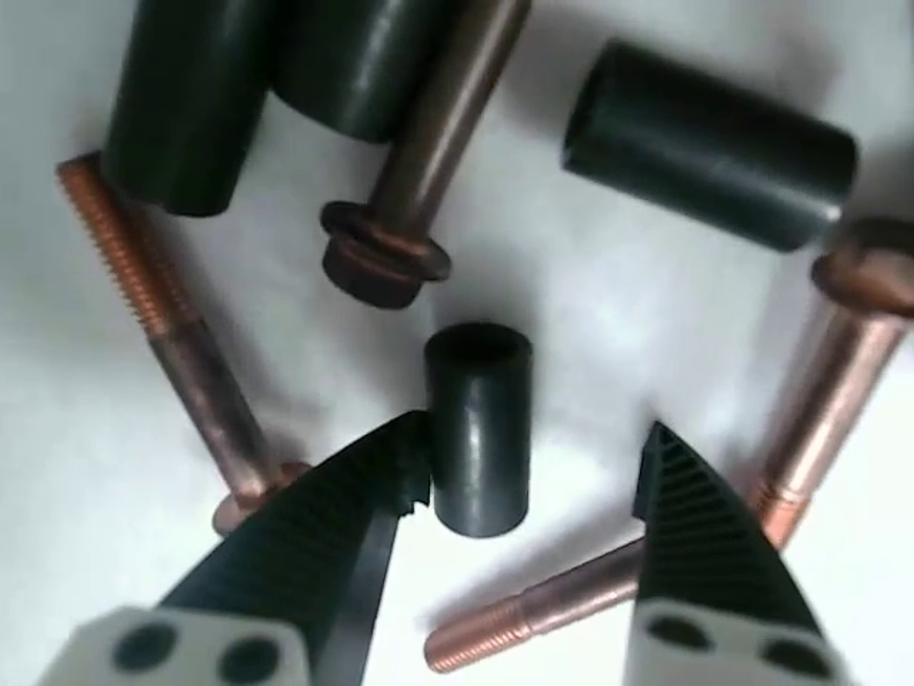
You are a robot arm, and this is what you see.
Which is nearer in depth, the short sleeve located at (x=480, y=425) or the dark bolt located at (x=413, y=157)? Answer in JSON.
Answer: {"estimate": "dark bolt"}
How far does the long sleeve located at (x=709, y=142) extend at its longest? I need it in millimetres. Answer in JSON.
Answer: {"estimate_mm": 42}
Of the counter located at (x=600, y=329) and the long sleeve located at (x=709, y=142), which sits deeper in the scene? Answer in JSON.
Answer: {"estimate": "counter"}
